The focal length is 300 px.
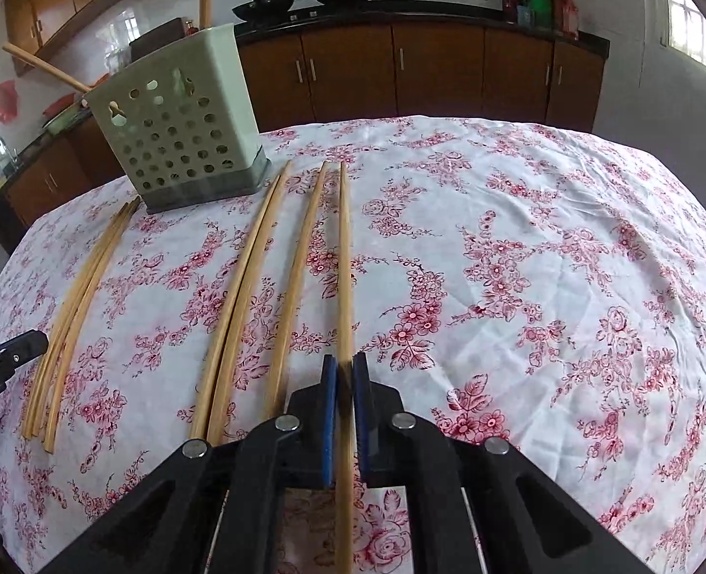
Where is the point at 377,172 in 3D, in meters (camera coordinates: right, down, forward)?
(0.020, -0.093, 0.234)

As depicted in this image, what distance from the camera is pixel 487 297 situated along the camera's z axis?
0.146m

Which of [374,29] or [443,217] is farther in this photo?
[374,29]

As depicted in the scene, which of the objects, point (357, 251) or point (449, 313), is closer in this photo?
point (449, 313)

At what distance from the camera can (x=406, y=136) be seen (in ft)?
0.905

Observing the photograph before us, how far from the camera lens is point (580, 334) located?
0.124 m

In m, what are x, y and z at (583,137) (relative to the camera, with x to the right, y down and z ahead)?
(0.325, -0.207, 0.289)

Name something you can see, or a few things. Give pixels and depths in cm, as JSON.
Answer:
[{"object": "outermost chopstick", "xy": [344, 274], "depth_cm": 16.2}, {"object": "chopstick holder", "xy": [177, 132], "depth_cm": 18.1}]

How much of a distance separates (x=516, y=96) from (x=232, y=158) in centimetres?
148.6

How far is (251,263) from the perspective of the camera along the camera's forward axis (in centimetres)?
17.3

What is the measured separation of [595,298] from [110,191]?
53.8cm

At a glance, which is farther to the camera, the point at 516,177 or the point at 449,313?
the point at 516,177

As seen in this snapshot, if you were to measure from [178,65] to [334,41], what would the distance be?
1.173m

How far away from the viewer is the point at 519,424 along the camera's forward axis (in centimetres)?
10.4

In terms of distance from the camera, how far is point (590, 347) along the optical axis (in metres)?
0.118

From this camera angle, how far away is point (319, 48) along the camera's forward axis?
0.953 meters

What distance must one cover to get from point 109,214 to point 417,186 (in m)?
0.341

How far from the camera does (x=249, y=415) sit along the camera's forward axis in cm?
11.9
